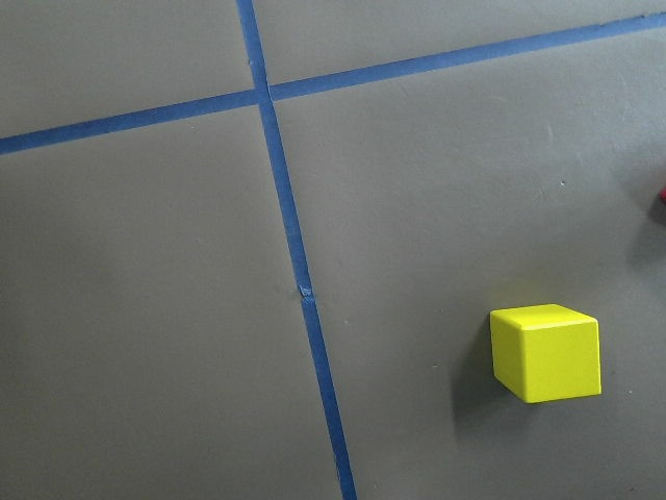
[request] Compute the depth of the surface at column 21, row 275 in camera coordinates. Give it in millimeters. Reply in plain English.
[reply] In camera coordinates, the surface at column 21, row 275 has a depth of 316 mm.
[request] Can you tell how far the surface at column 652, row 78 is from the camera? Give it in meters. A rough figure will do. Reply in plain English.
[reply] The camera is separated from the surface at column 652, row 78 by 0.33 m.
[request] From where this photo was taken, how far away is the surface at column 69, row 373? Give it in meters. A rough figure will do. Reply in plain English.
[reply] Seen from the camera, the surface at column 69, row 373 lies at a depth of 0.32 m.
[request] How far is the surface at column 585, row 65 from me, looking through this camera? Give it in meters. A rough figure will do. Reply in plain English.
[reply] The surface at column 585, row 65 is at a depth of 0.33 m.
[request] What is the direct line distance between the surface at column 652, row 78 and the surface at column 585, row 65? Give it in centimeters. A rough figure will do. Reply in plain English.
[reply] The 3D distance between the surface at column 652, row 78 and the surface at column 585, row 65 comes to 5 cm.
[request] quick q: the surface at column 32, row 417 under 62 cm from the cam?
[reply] yes
